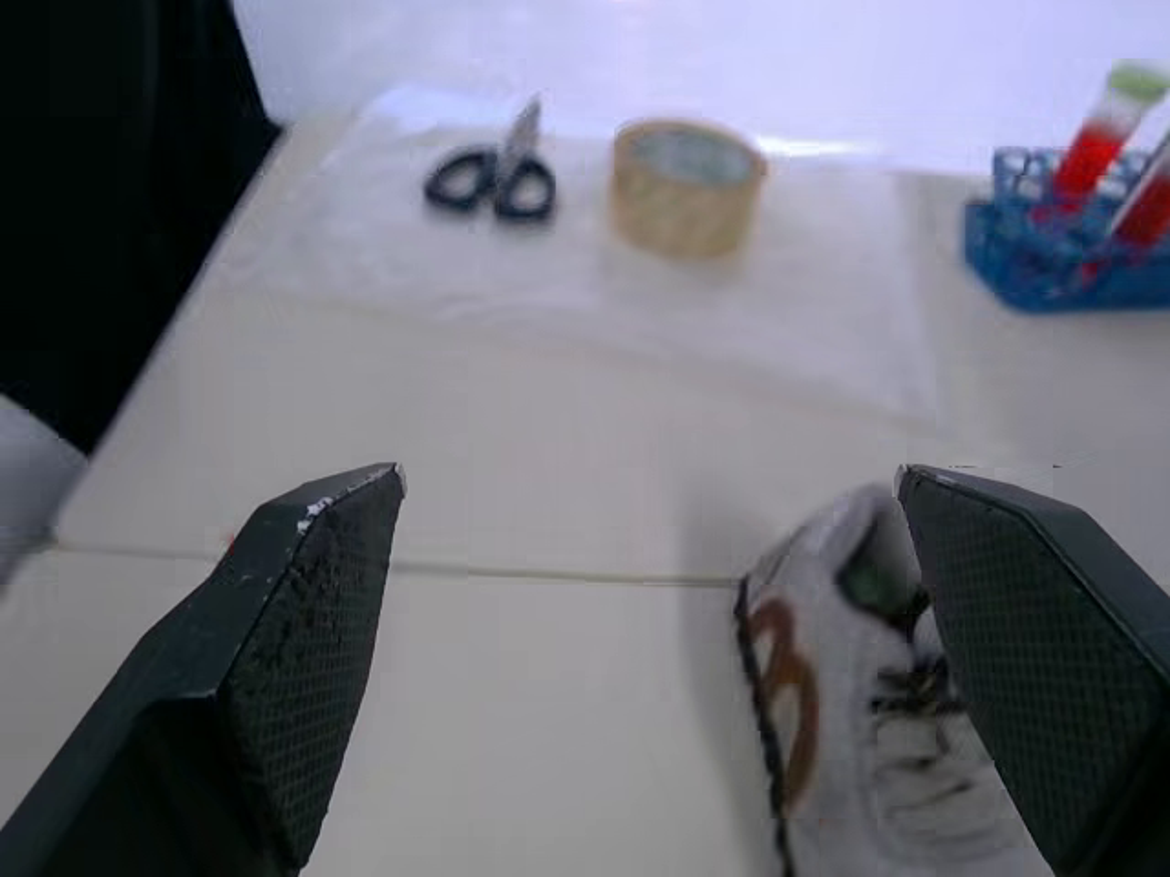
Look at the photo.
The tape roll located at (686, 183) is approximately 86 millimeters in width.
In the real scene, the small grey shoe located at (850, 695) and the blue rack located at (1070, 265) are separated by 349 millimeters, point to point.
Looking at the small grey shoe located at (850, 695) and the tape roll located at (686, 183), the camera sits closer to the small grey shoe.
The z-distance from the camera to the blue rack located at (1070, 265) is 419 millimeters.
